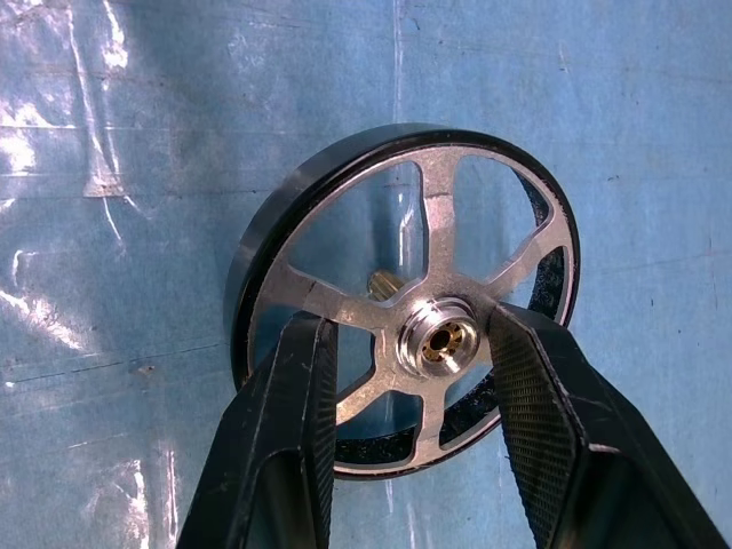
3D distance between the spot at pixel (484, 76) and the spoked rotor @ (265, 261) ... 10.2cm
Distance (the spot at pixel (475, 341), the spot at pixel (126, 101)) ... 9.1cm
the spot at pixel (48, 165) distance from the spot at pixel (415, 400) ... 9.9cm
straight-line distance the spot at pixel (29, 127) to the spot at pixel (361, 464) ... 10.2cm
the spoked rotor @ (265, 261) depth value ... 8.0cm
